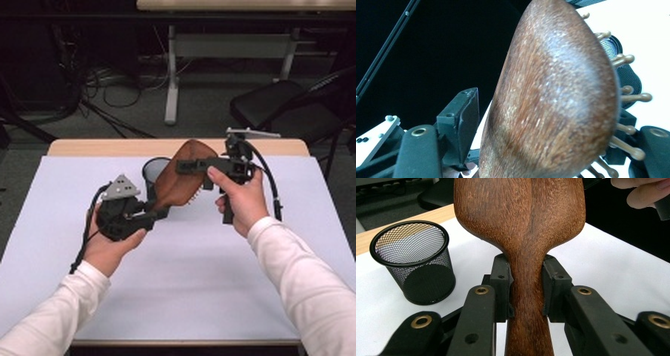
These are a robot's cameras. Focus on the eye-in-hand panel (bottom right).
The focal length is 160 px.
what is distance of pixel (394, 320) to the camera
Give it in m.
Approximately 0.228 meters.
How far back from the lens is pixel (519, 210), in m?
Approximately 0.093 meters.
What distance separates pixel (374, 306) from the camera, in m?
Approximately 0.238 meters.
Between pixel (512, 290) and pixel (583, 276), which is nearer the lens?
Pixel (512, 290).
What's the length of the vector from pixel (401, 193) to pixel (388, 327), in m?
Approximately 1.909 meters.
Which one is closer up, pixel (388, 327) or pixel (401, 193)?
Pixel (388, 327).
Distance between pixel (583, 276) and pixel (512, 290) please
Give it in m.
Approximately 0.284 meters.
